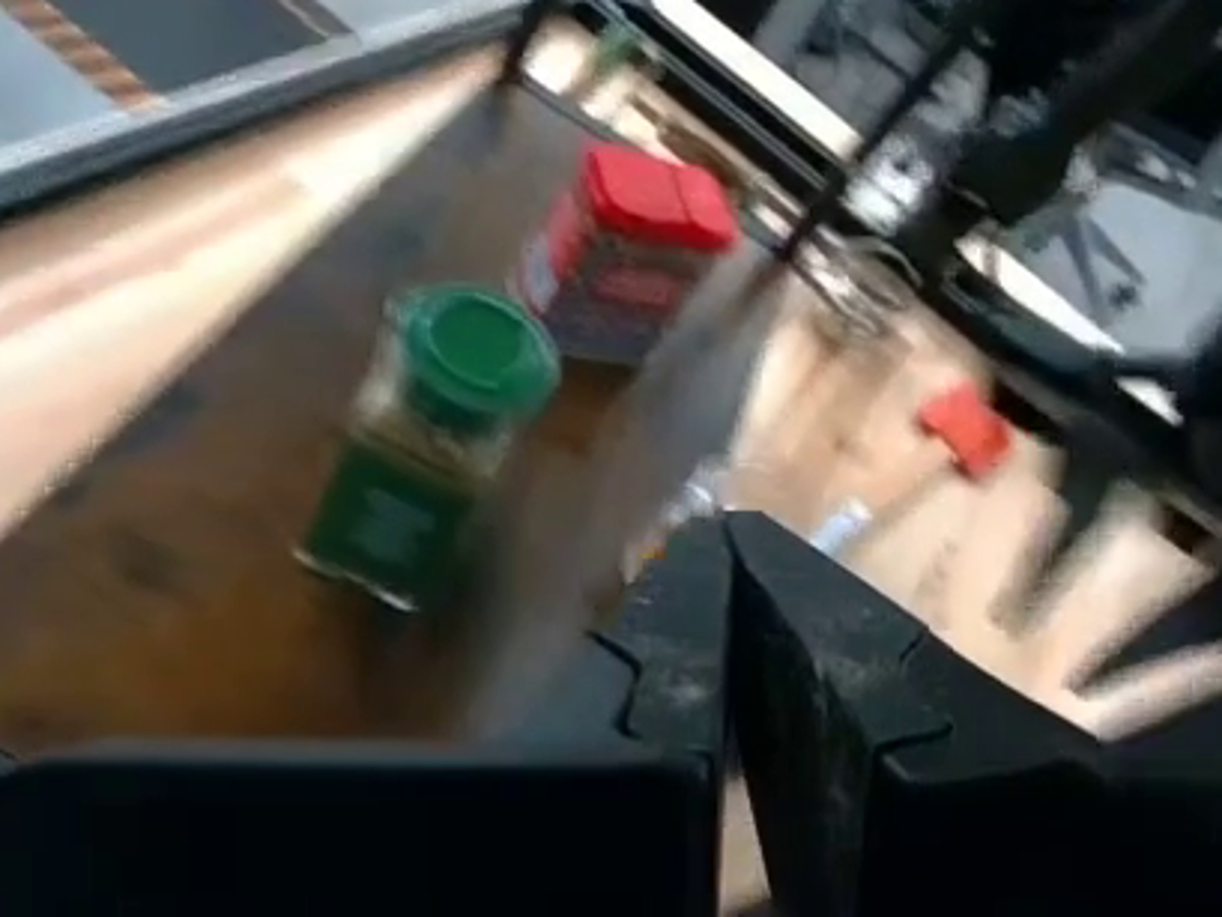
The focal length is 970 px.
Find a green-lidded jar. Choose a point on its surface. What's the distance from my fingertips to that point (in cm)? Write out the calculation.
Where the fingertips would meet: pixel (714, 559), depth ≈ 11.0 cm
Green-lidded jar: pixel (461, 380), depth ≈ 24.6 cm
Ahead = object depth − fingertip depth = 24.6 − 11.0 = 13.6 cm
Right of the fingertips ≈ -5.2 cm
Down from the fingertips ≈ -2.1 cm
Distance = √(ahead² + right² + down²) = √(13.6² + (-5.2)² + (-2.1)²) = 14.7 cm
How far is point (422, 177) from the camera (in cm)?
45.4
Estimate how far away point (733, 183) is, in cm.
72.9
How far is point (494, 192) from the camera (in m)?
0.47
